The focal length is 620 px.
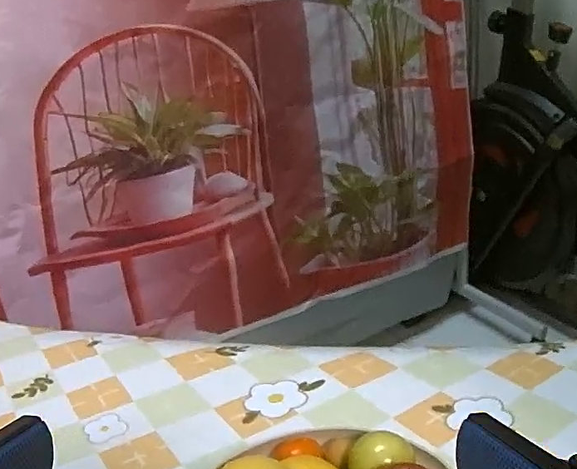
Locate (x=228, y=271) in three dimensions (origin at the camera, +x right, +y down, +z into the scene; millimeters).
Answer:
(-113, 69, 1160)

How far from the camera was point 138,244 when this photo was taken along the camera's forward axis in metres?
1.056

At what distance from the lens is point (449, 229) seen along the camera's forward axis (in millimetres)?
1410

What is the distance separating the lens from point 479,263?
1.519 metres

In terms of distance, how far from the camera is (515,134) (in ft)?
4.365

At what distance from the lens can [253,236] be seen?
3.823 feet

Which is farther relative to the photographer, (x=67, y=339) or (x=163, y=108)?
(x=163, y=108)

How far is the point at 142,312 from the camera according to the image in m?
1.095

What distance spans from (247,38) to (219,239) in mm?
366

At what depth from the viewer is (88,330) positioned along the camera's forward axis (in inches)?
41.48

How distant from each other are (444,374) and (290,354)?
15.5 cm

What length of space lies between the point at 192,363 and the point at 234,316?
23.07 inches

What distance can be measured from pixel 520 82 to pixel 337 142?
471 millimetres

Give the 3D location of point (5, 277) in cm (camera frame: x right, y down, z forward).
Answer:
(-46.5, 6.6, 94.9)

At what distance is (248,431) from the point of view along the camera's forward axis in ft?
1.653

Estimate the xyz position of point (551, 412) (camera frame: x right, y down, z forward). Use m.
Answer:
(0.221, 0.145, 0.470)

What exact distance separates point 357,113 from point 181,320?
1.716ft

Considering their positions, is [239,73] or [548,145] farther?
[548,145]

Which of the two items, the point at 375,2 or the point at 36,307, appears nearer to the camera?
the point at 36,307

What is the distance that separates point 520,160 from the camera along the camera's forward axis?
4.383 ft

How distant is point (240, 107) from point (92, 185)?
29.2 cm

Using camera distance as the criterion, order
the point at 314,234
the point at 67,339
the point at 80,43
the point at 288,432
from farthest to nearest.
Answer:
the point at 314,234
the point at 80,43
the point at 67,339
the point at 288,432

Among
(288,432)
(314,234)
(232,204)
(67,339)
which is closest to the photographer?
(288,432)
